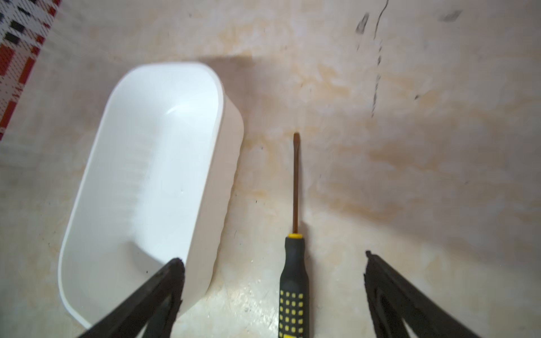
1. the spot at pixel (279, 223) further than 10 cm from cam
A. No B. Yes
B. Yes
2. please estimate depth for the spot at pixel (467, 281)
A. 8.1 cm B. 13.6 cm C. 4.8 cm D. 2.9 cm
B. 13.6 cm
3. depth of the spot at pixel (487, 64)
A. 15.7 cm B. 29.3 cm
A. 15.7 cm
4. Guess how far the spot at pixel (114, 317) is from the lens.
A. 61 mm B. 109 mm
A. 61 mm
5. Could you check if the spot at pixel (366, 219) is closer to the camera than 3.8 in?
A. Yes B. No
B. No
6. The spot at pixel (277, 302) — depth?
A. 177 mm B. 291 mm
A. 177 mm
